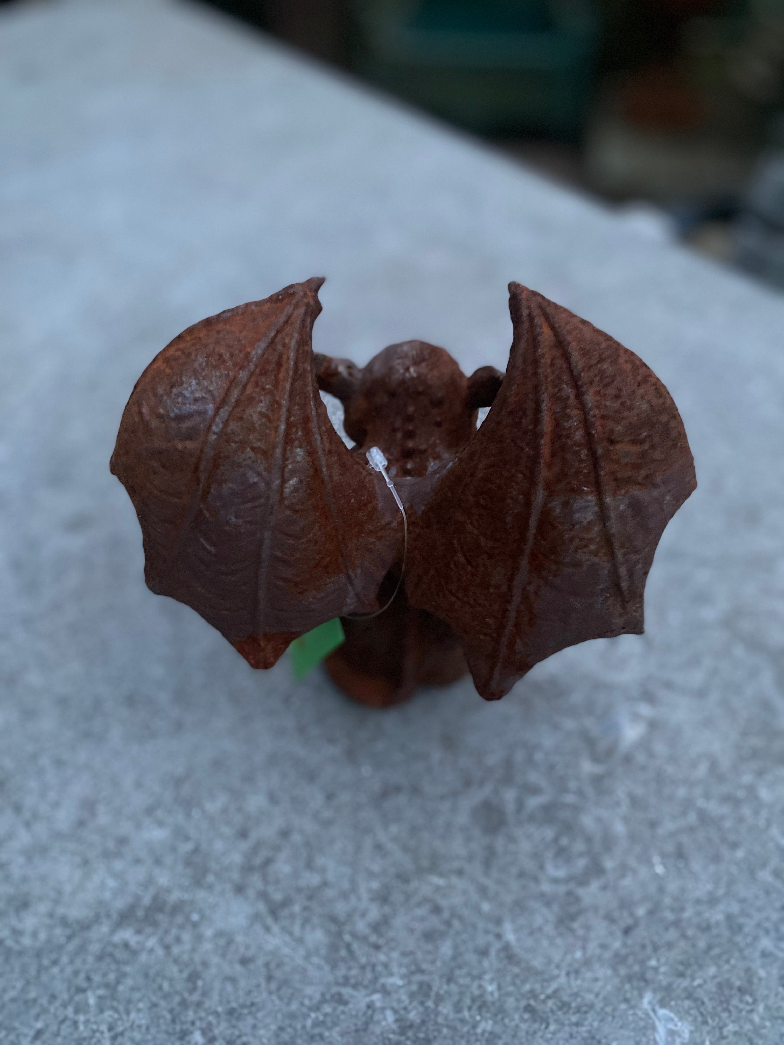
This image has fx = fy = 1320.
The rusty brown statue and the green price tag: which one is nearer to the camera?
the rusty brown statue
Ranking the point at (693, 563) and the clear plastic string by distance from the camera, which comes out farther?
the point at (693, 563)
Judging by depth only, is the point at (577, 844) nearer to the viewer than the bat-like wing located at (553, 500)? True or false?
false
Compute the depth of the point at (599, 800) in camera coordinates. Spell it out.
five hundred twenty-seven millimetres
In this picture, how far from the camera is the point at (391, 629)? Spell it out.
four hundred ninety-five millimetres
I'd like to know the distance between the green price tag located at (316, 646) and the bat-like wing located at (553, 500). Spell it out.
one hundred thirty-two millimetres
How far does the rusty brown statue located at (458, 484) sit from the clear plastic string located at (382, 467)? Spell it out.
thirty-seven millimetres
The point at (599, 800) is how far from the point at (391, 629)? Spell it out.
one hundred fourteen millimetres
